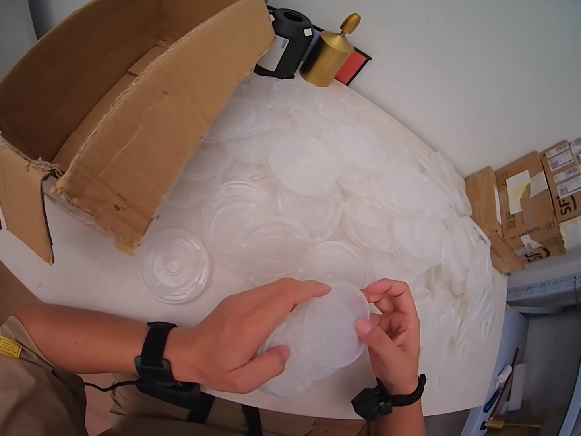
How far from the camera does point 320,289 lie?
0.21m

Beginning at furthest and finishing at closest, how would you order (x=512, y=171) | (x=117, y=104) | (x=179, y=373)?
(x=512, y=171), (x=179, y=373), (x=117, y=104)

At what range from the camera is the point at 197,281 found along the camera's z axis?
26.4cm

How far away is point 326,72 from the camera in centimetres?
41.4

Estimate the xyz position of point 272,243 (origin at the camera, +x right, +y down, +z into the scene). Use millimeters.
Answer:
(-20, 29, 278)

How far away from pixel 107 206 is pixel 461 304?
1.796 ft

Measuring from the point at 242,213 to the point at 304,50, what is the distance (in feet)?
1.05

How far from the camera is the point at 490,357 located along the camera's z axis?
1.442 feet

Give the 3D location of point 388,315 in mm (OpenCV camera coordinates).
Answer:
(114, 113, 258)

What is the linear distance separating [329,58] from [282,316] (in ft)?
1.39

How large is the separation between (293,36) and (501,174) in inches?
23.57

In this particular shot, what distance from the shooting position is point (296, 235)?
279 mm

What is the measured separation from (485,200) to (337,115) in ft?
1.40

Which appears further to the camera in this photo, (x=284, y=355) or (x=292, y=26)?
(x=292, y=26)

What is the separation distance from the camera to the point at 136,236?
0.543 feet

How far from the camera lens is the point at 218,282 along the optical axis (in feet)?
0.90

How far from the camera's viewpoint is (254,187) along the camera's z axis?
0.945ft

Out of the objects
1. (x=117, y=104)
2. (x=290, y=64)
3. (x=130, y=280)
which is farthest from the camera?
(x=290, y=64)

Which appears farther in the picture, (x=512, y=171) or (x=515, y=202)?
(x=512, y=171)

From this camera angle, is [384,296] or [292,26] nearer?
[384,296]

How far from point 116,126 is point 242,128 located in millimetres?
177

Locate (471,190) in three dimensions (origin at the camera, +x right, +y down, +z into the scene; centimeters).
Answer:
(47.3, -7.4, 52.4)

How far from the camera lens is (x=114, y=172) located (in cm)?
13.4
